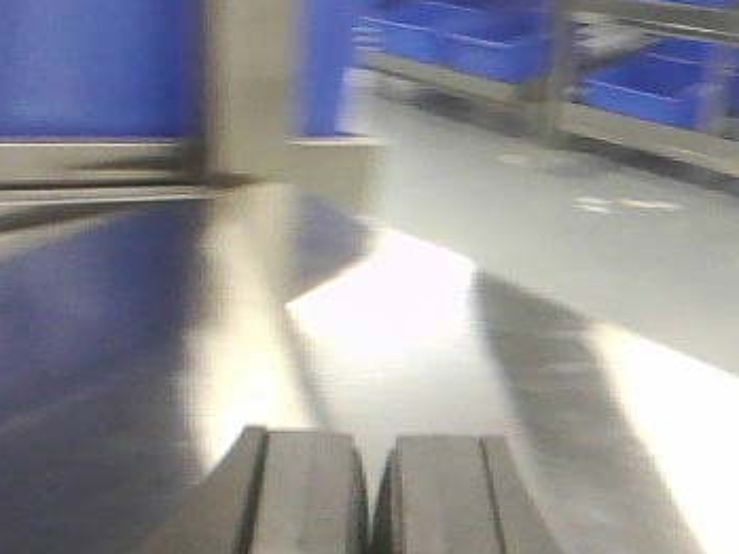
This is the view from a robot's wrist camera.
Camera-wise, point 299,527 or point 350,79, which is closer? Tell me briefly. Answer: Should be point 299,527.
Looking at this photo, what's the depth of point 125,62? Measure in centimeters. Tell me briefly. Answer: Around 75.4cm.
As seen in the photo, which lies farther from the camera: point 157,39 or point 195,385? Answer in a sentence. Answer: That's point 157,39.
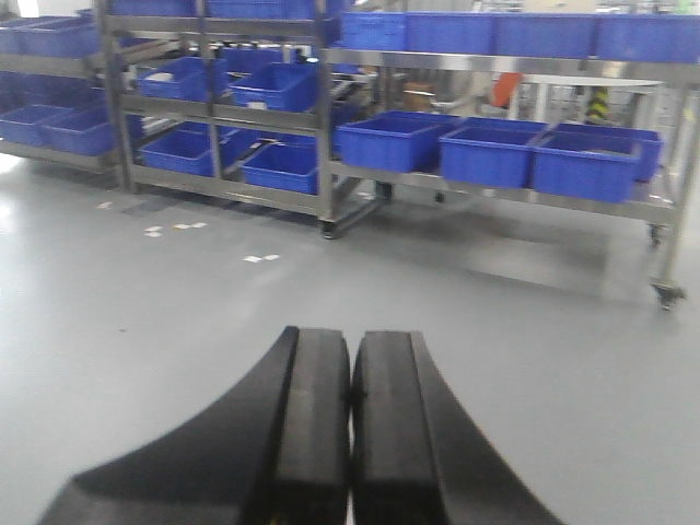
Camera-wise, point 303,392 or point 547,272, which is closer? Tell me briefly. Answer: Should be point 303,392.
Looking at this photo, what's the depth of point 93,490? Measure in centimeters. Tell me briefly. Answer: Around 6.1cm.
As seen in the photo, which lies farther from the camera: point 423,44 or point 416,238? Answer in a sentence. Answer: That's point 416,238.
